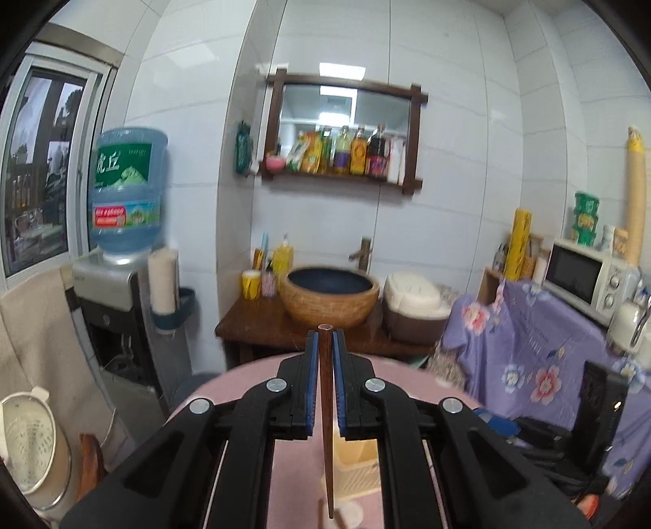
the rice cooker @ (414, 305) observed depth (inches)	29
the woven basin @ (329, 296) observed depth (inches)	31
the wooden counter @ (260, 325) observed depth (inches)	33
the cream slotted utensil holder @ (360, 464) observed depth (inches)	10
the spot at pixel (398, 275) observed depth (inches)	37
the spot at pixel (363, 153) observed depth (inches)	38
